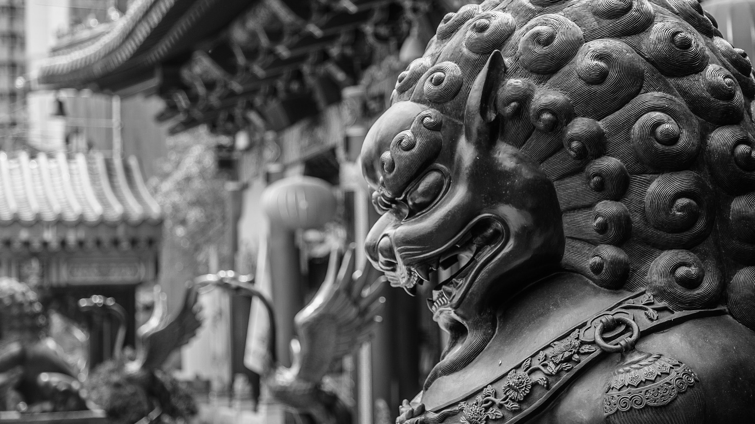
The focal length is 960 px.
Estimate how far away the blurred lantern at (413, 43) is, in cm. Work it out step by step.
Edge pixels: (418, 25), (400, 61)
Physical size ≈ 22.4 cm
Size in pixels = √((418 - 400)² + (61 - 25)²) = 40 px
Depth = focal length × physical size / size in pixels = 960 × 22.4 / 40 = 537.6 cm
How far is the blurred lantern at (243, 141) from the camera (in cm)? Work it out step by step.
Edge pixels: (243, 129), (243, 151)
Physical size ≈ 24.0 cm
Size in pixels = 151 - 129 = 22 px
Depth = focal length × physical size / size in pixels = 960 × 24.0 / 22 = 1047.3 cm
